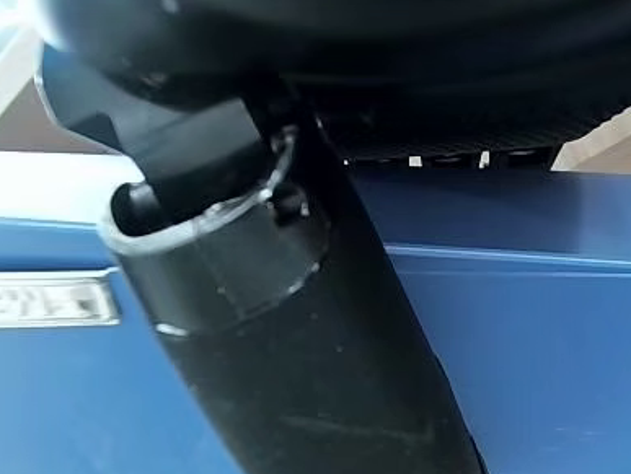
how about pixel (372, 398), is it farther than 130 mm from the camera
no
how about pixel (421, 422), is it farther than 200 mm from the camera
no
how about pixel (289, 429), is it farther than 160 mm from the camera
no
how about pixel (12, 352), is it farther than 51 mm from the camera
yes
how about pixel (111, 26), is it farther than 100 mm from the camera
no
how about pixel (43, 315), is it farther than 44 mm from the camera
yes
